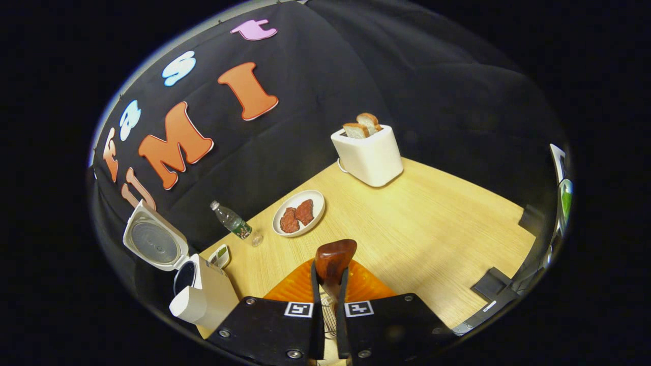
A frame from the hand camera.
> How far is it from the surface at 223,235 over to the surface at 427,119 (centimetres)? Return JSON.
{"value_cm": 116.7}
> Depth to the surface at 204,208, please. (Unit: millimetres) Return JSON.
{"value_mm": 598}
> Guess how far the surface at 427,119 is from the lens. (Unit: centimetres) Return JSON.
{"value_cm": 54.1}
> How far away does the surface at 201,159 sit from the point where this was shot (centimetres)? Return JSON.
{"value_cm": 51.3}
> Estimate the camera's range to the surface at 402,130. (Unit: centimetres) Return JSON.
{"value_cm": 69.6}
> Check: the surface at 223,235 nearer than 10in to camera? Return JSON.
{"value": false}
